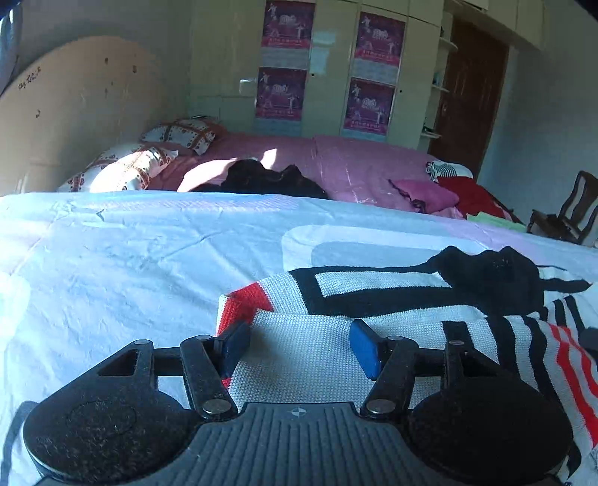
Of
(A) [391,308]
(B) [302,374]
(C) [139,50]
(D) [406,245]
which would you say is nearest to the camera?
(B) [302,374]

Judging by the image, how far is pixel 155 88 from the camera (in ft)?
4.235

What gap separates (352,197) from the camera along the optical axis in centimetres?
89.8

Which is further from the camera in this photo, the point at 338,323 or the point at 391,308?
the point at 391,308

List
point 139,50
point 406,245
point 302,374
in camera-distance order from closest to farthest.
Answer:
point 302,374 → point 406,245 → point 139,50

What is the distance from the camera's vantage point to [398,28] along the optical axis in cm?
159.1

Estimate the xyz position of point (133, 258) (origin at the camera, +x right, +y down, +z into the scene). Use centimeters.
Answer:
(-13.3, 0.0, 19.6)

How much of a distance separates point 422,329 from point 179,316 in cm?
15.3

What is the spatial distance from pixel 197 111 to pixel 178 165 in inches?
52.51

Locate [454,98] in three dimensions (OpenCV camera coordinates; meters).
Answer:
(1.684, -1.744, 2.321)

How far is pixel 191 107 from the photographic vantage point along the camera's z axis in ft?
6.512

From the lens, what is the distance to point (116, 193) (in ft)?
0.914

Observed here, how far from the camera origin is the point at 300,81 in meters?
1.920

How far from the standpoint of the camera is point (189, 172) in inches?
41.73

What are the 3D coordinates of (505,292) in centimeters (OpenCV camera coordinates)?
(17.8, 2.9, 19.3)

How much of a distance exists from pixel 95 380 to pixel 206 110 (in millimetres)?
2447

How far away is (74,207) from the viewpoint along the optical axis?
247 millimetres

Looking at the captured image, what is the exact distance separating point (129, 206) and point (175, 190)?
0.781 meters

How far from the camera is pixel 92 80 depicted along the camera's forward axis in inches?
28.94

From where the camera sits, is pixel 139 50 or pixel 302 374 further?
pixel 139 50

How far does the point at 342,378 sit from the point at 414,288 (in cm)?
9.6

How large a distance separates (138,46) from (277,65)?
1171 mm

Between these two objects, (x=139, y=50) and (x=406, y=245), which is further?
(x=139, y=50)
